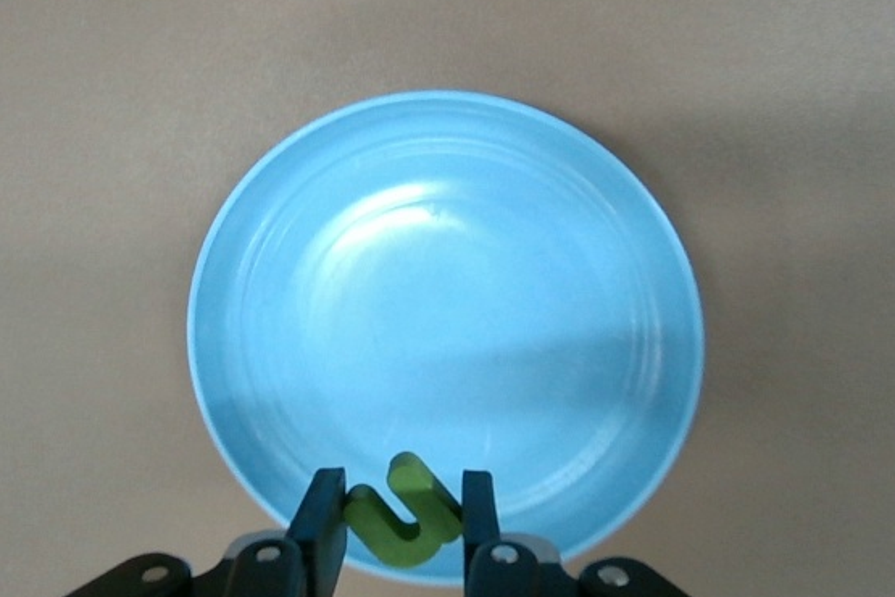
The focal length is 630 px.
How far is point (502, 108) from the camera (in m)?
0.218
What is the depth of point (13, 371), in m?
0.290
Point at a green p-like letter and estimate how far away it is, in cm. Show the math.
Pixel: (405, 544)
Endpoints: (366, 544), (440, 483)
Size in the image = sqrt((440 - 366)**2 + (544 - 483)**2) = 96 px
True size ~ 2.4 cm
Distance from the camera = focal length * true size / size in the image = 630 * 2.4 / 96 = 15.8 cm
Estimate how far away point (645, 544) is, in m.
0.279
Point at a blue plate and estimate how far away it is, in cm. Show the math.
Pixel: (441, 278)
Endpoints: (193, 287), (702, 345)
Size in the image = sqrt((702 - 193)**2 + (345 - 287)**2) = 512 px
True size ~ 19.5 cm
Distance from the camera = focal length * true size / size in the image = 630 * 19.5 / 512 = 24.0 cm
